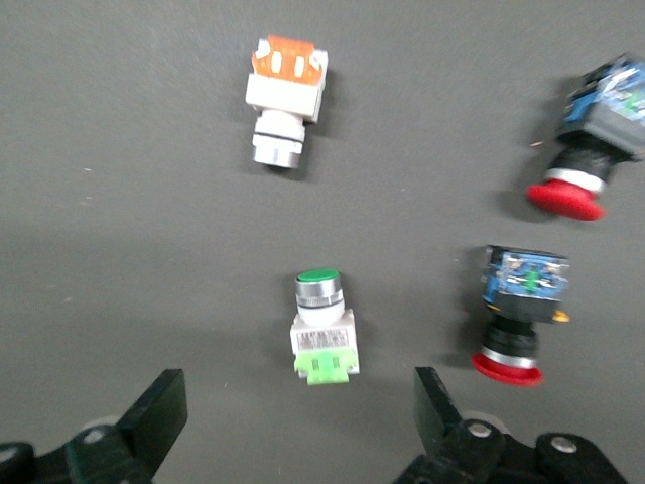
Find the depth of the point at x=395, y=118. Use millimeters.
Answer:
~228 mm
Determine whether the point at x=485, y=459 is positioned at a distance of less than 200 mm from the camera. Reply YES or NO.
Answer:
YES
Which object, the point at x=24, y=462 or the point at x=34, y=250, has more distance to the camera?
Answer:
The point at x=34, y=250
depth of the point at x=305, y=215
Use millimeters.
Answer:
~240 mm
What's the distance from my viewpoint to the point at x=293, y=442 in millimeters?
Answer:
~267 mm
